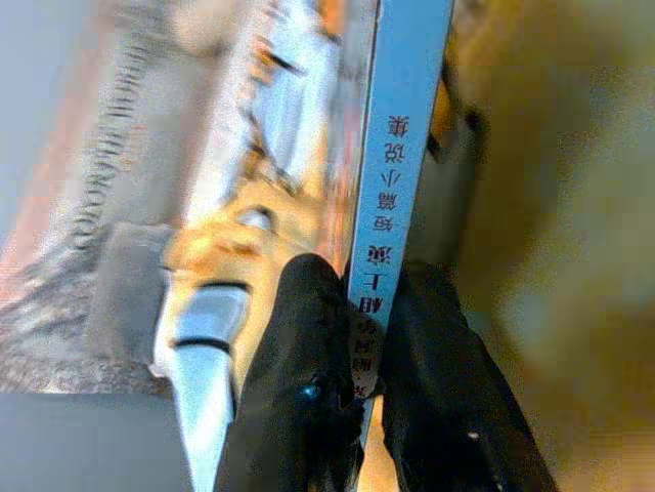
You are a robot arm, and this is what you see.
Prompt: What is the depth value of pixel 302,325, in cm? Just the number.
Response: 6.9

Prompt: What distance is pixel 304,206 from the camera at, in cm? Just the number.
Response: 29.2

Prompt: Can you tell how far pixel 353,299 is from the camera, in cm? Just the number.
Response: 7.7

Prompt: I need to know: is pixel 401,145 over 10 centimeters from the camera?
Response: No.

